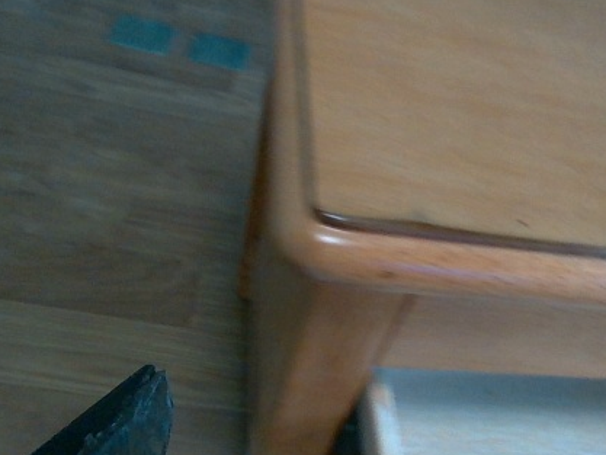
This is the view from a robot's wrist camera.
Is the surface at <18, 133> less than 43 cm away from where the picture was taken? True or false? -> False.
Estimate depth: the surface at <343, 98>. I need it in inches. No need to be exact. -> 10 in.
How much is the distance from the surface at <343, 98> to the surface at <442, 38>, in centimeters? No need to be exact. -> 11 cm.
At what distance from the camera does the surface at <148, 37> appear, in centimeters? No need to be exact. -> 139 cm.
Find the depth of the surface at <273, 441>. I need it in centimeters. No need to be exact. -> 32 cm.
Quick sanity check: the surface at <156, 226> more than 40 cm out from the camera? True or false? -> True.
